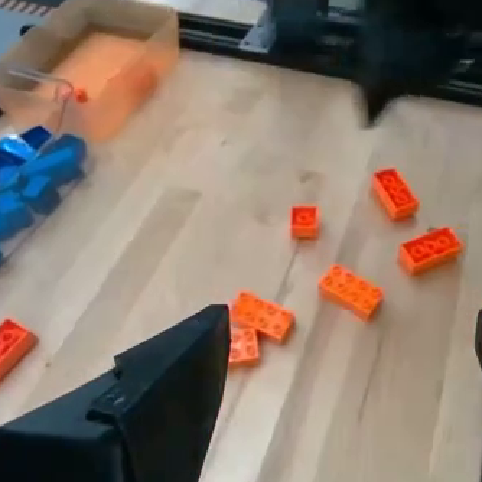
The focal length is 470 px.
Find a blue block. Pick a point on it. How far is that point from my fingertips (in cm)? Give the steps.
Where the fingertips would meet: at (352, 332), depth ≈ 11.0 cm
Blue block: at (39, 195), depth ≈ 55.7 cm
Ahead = object depth - fingertip depth = 55.7 - 11.0 = 44.7 cm
Right of the fingertips ≈ -33.2 cm
Down from the fingertips ≈ -8.5 cm
Distance = √(ahead² + right² + down²) = √(44.7² + (-33.2)² + (-8.5)²) = 56.3 cm
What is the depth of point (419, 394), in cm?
44.5
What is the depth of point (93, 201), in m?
0.584
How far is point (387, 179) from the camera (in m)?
0.583
